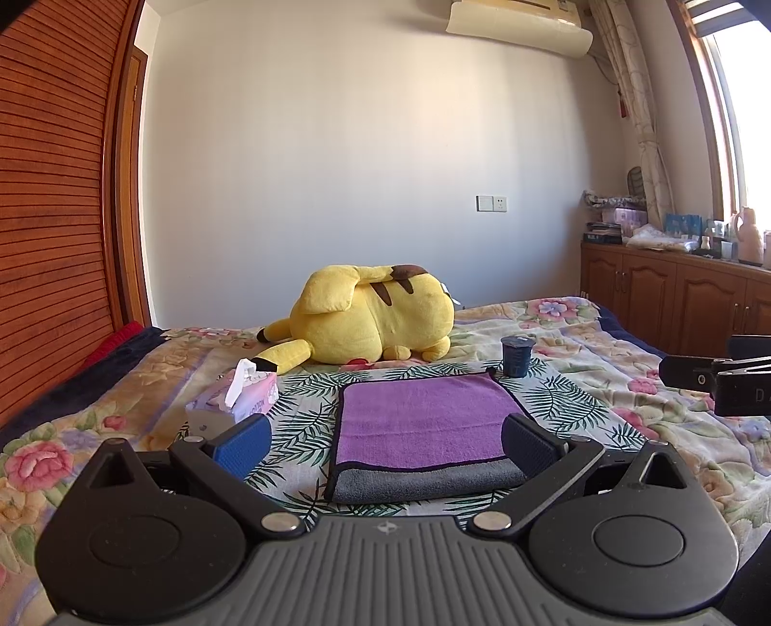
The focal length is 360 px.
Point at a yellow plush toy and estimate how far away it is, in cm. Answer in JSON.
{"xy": [376, 317], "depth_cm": 81.8}
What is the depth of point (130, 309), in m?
0.83
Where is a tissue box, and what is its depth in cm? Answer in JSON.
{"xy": [240, 399], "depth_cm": 47.5}
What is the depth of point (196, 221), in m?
1.64
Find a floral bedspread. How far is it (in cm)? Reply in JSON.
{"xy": [602, 365], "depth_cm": 72.3}
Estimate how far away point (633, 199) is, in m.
1.59
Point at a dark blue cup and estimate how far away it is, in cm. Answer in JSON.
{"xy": [517, 355], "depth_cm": 64.4}
